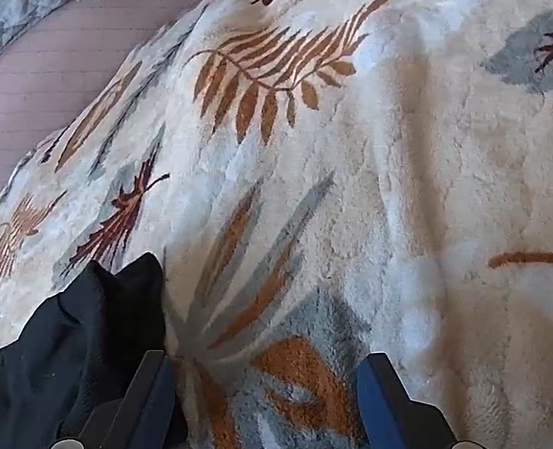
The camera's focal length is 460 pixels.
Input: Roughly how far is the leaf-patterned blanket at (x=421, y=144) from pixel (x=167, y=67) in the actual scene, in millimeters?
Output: ~351 mm.
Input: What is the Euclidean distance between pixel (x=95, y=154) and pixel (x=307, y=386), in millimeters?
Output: ~385 mm.
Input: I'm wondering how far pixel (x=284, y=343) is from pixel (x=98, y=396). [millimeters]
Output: ~80 mm.
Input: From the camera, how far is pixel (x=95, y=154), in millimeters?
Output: ~454 mm.
